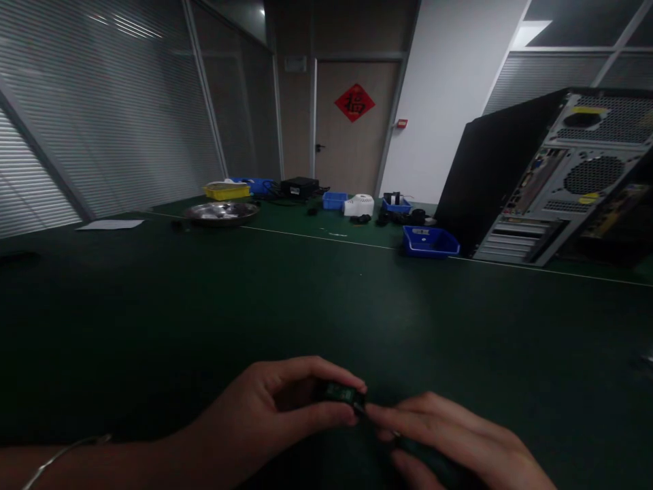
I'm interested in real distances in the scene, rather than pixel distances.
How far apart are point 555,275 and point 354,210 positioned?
0.61 m

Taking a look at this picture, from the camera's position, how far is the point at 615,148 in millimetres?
290

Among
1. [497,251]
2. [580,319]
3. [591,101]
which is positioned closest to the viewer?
[591,101]

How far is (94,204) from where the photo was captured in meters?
1.64

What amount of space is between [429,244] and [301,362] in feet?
1.63

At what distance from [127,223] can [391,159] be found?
9.716 ft

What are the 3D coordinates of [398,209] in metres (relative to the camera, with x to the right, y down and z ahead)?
(0.279, -0.185, 0.777)

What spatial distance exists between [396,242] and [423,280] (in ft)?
0.49

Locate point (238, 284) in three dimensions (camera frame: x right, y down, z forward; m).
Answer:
(-0.236, 0.140, 0.613)

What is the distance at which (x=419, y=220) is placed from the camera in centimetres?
69.9

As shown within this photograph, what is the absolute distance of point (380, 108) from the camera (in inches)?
94.23

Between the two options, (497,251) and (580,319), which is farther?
(580,319)

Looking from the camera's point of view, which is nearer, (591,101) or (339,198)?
(591,101)

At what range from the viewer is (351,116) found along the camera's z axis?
8.510 ft

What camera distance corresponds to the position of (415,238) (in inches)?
21.86

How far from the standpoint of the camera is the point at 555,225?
0.40 metres

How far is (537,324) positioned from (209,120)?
2814mm

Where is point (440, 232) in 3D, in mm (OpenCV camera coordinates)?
(314, -48, 545)

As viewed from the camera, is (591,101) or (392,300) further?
(392,300)

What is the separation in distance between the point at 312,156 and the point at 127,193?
2.24 m

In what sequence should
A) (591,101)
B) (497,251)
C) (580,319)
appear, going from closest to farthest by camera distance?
1. (591,101)
2. (497,251)
3. (580,319)

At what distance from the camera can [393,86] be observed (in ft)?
7.02

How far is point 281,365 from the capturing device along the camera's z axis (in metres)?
0.18
